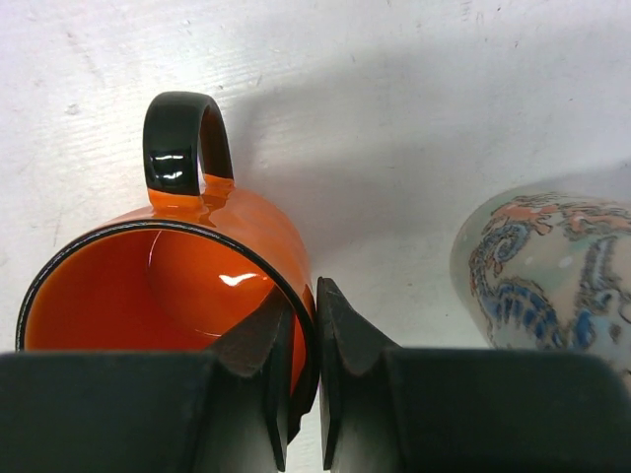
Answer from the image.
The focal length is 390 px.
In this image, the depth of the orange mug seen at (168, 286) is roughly 18.3 cm.
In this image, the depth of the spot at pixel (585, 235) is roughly 11.8 cm.
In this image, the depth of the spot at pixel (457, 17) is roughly 16.3 cm.
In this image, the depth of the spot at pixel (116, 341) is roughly 14.9 cm.
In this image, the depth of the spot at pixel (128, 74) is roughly 16.7 cm.
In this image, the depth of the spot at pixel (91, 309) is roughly 13.5 cm.
